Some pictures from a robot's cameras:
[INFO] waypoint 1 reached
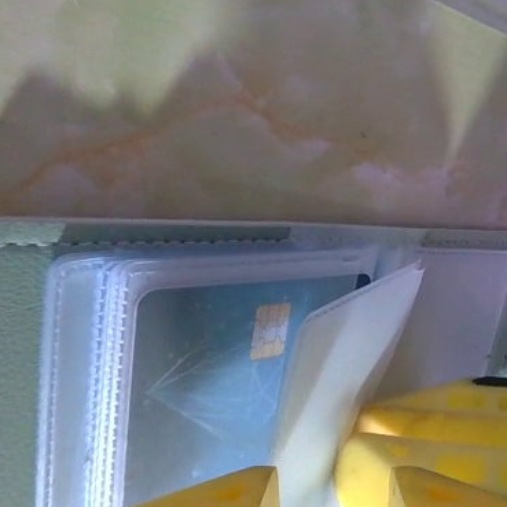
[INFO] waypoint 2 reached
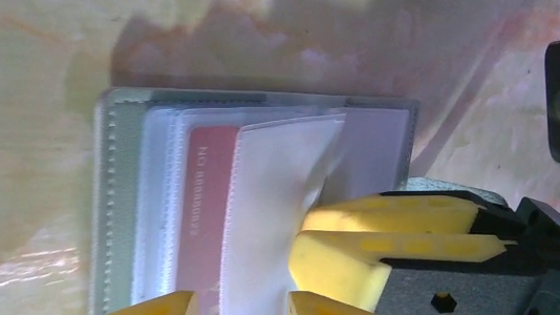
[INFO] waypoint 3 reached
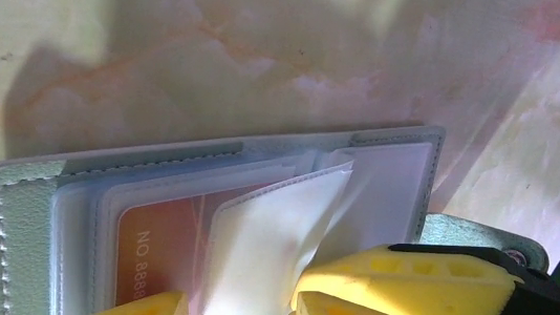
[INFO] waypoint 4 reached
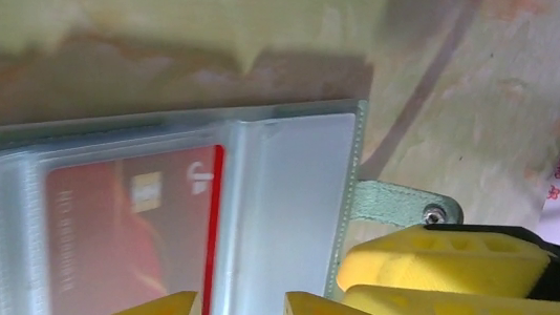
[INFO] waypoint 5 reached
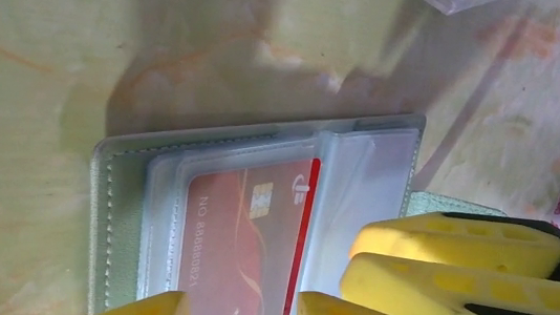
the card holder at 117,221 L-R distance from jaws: left: 31 mm
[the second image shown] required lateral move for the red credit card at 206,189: left
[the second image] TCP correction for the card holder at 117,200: left: 33 mm / up: 9 mm
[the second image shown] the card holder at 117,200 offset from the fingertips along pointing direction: 20 mm
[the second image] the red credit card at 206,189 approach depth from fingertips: 33 mm
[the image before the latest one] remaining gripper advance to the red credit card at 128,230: 19 mm
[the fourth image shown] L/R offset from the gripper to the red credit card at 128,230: left: 31 mm
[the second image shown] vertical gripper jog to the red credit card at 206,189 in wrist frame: up: 5 mm
